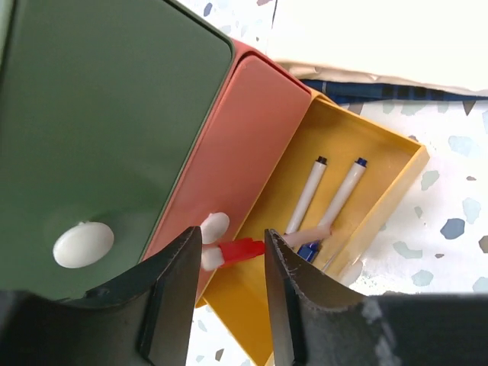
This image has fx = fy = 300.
Input: In the camera image, with column numbers increasing leftward, does the marker at x=319, y=167 have a larger or smaller column number than the gripper?
Output: smaller
Input: On a round trip from its current spot to the marker at x=319, y=167 and back, does the gripper's return leg head left in the camera view?
Output: yes
